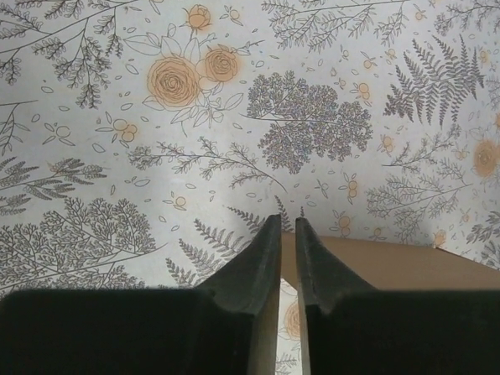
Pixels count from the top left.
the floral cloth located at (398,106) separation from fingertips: 26.9 centimetres
